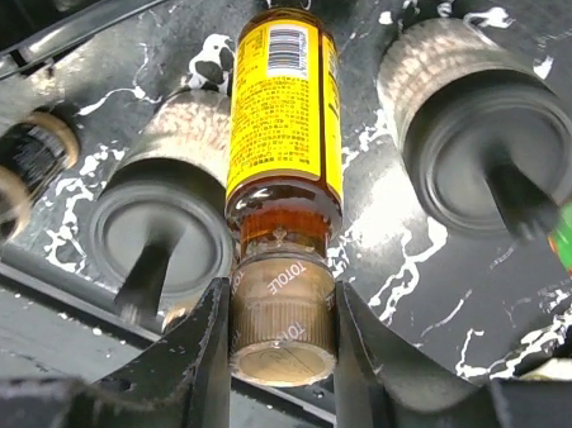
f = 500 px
**Question:** If I'm looking through this camera, how far away is the yellow-labelled sauce bottle at pixel (282,103) (cm)?
**Answer:** 16.6cm

**Question:** Between the small dark bottle at pixel (15,160) and pixel (316,214), how far is it (cm)?
**Answer:** 17.7cm

**Question:** Work out how far the small dark bottle at pixel (15,160) is from the camera's viewpoint. Report lengths in cm.
**Answer:** 24.7cm

**Question:** How far away does the bench at pixel (415,261) sit from the point where this was shot (cm)?
**Answer:** 33.8cm

